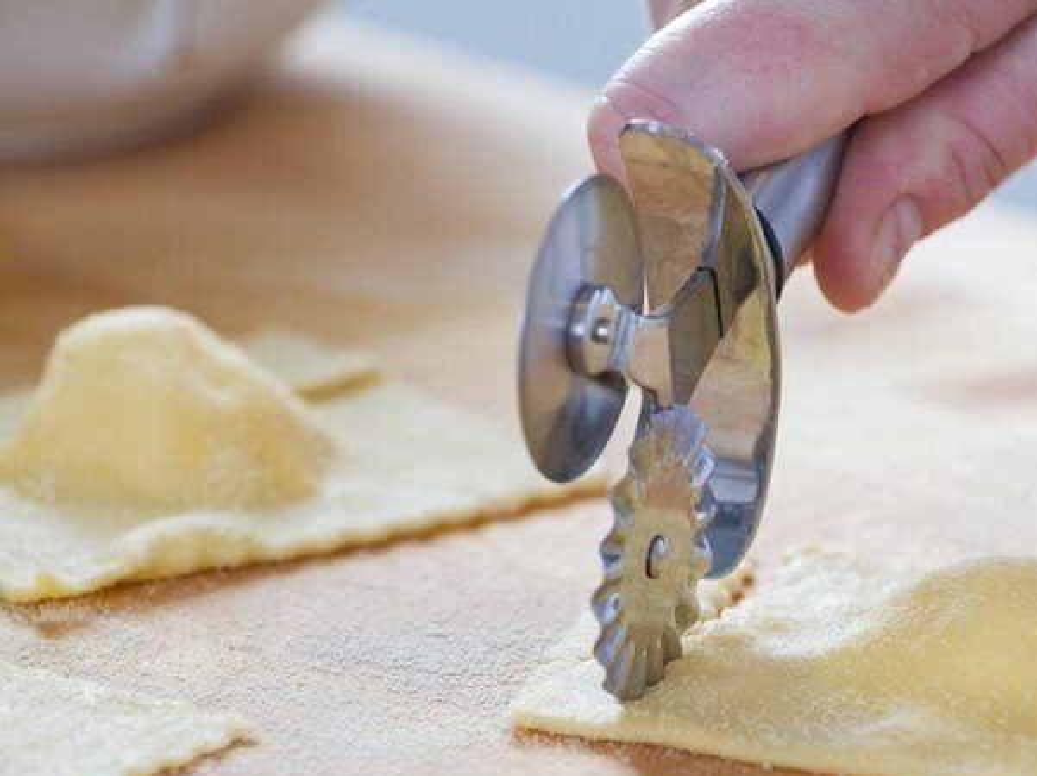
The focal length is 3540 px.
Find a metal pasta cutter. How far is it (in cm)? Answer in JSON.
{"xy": [684, 359], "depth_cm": 40.5}
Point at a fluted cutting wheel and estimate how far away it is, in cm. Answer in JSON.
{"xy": [653, 550], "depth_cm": 40.8}
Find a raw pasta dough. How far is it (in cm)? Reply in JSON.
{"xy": [989, 688], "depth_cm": 40.8}
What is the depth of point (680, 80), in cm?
42.0
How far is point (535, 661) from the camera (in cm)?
43.2
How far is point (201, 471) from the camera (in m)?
0.471
